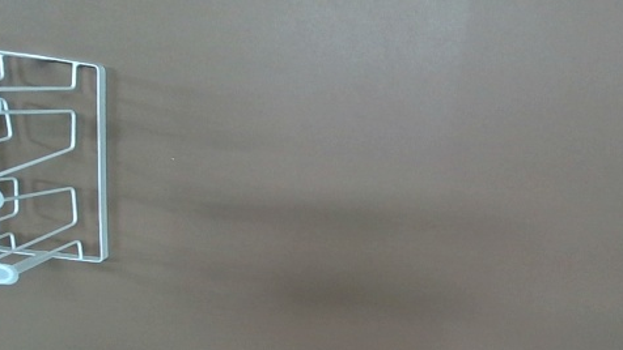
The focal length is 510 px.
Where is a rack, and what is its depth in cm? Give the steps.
Position in the image: (39, 203)
Edges: (34, 55), (34, 267)
Size in the image = 267 − 55 = 212 px
Physical size ≈ 23.5 cm
Depth = focal length × physical size / size in the image = 510 × 23.5 / 212 = 56.5 cm
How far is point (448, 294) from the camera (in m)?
0.626
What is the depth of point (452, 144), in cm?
57.4
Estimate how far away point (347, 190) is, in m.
0.589
